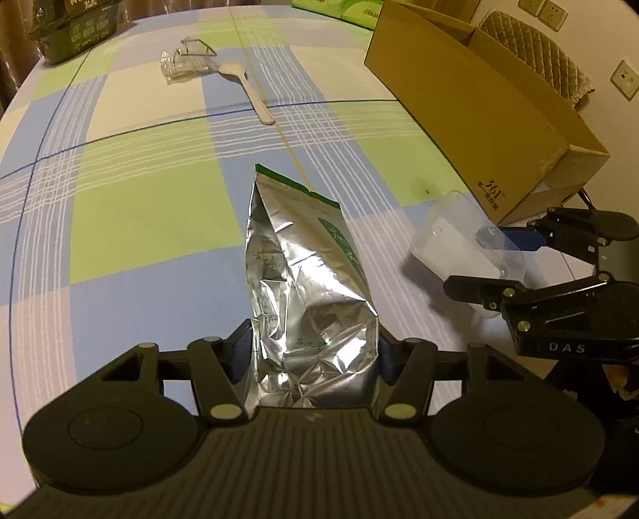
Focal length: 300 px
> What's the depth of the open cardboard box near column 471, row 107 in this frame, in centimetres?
26.2 cm
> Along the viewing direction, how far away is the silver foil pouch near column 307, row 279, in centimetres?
13.9 cm
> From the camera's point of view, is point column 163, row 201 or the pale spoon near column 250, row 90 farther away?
the pale spoon near column 250, row 90
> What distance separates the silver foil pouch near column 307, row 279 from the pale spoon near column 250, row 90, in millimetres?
278 mm
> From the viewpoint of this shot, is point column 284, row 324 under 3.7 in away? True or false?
false
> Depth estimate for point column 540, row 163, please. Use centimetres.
20.8 cm
